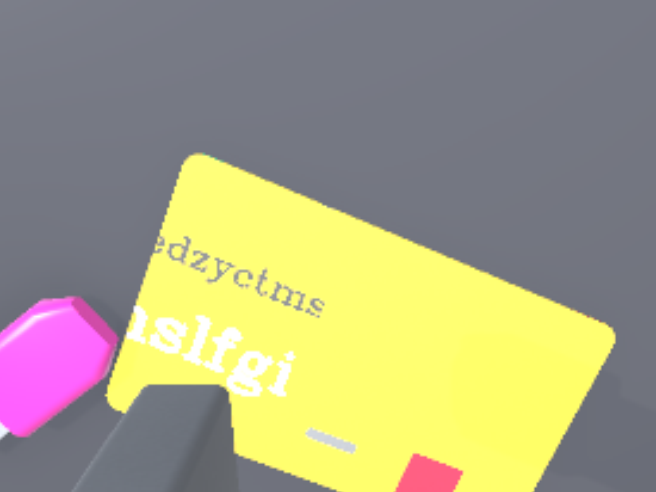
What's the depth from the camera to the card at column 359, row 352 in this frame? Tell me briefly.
Maybe 0.18 metres.
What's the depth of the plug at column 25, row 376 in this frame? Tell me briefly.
Maybe 0.18 metres.
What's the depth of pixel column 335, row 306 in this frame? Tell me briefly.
Maybe 0.18 metres.
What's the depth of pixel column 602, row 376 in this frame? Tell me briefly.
Maybe 0.18 metres.
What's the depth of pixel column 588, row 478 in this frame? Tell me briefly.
Maybe 0.19 metres.
